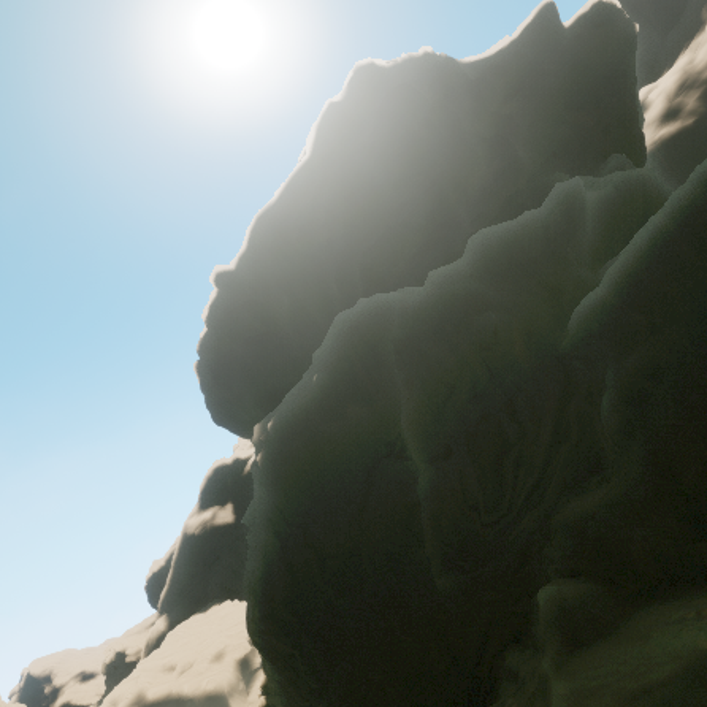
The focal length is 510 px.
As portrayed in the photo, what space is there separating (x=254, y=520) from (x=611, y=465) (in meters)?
14.9

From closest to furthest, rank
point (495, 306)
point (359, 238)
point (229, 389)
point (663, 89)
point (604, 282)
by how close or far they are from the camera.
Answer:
point (604, 282) → point (495, 306) → point (359, 238) → point (229, 389) → point (663, 89)

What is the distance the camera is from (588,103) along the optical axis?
42.5 metres

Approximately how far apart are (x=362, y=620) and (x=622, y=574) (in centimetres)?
951

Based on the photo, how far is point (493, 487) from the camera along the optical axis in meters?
16.7

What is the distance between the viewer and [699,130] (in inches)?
2748

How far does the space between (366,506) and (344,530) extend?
4.17 feet

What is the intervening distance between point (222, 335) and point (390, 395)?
3054 cm

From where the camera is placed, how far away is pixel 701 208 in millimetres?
15063

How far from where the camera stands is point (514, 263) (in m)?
21.9

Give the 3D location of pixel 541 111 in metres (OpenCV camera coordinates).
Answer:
(15.08, -19.48, 42.18)

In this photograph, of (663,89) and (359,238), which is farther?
(663,89)

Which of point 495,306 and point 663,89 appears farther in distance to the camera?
point 663,89

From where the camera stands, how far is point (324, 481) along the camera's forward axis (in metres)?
19.5

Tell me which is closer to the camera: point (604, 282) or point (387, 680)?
point (604, 282)

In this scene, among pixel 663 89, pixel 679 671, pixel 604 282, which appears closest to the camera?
pixel 679 671

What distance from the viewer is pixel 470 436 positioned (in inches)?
681

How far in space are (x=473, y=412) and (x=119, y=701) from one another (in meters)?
82.9

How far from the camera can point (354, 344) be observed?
20.4 metres

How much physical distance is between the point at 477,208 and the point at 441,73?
11426 mm

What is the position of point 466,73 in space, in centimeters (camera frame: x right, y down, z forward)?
(887, -2207, 4117)

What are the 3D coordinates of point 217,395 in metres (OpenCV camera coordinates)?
(-13.34, 4.14, 49.10)

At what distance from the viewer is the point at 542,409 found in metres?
18.0
